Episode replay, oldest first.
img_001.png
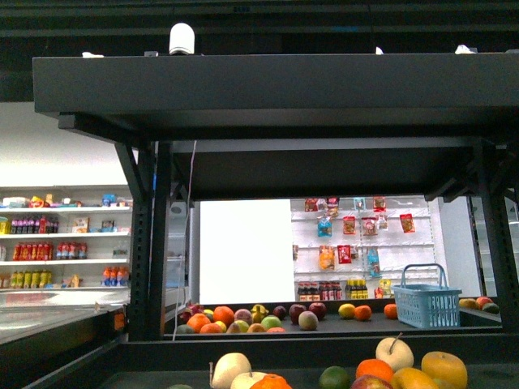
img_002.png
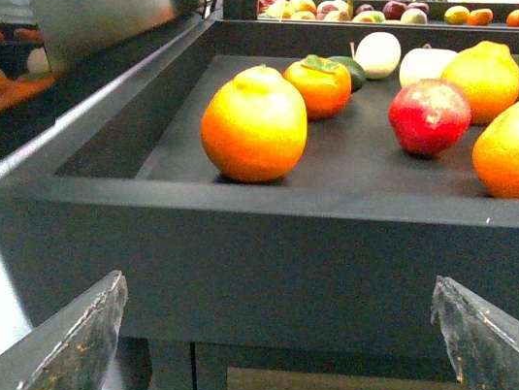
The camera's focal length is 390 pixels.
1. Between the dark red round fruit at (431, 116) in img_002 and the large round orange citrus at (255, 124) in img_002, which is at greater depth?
The dark red round fruit
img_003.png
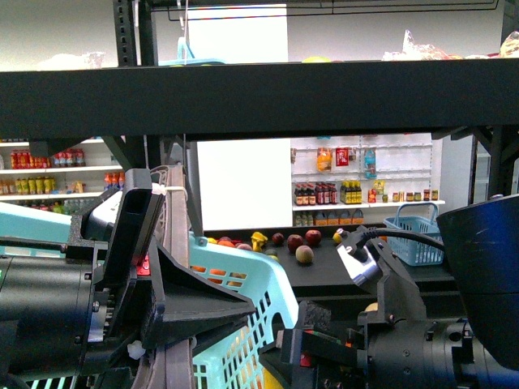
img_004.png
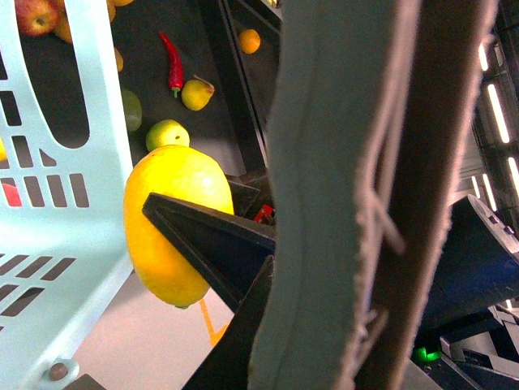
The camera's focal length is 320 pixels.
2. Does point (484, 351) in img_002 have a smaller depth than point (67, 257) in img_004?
Yes
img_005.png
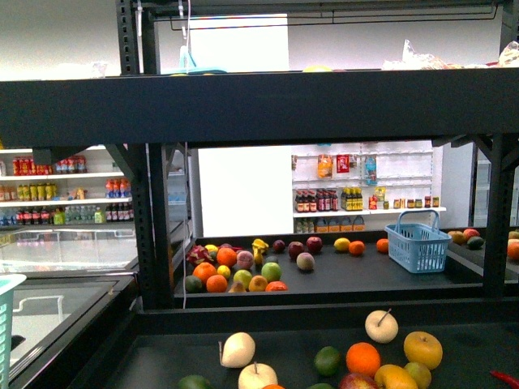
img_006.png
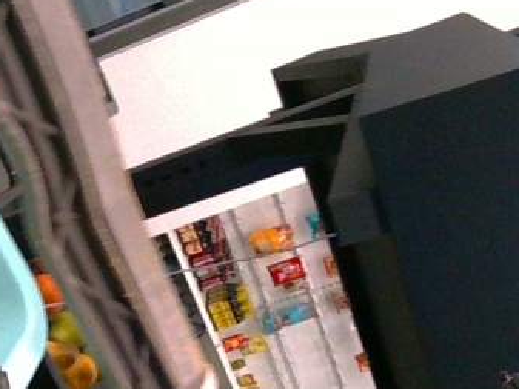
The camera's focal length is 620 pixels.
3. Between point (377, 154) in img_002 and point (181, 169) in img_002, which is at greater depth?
Point (377, 154) in img_002
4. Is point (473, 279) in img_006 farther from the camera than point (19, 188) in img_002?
Yes
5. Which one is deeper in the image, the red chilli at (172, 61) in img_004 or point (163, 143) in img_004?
The red chilli at (172, 61) in img_004
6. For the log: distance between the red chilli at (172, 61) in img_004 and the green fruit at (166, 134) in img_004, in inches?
9.3in
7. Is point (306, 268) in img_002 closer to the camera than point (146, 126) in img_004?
Yes
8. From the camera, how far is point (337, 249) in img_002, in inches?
7.1in
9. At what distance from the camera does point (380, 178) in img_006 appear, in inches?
14.3in
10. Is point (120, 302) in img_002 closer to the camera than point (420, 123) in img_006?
Yes
